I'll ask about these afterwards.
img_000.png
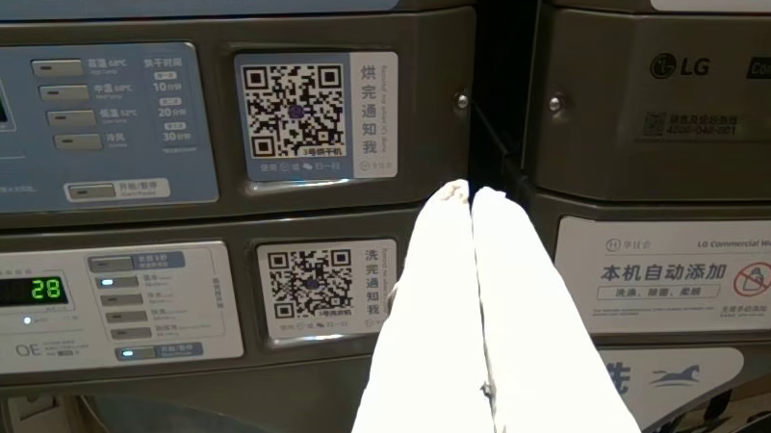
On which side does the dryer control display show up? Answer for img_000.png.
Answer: left
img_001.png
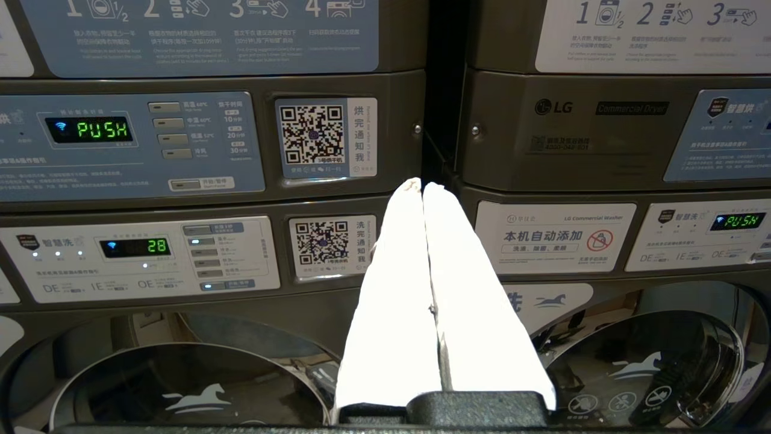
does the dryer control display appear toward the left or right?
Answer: left
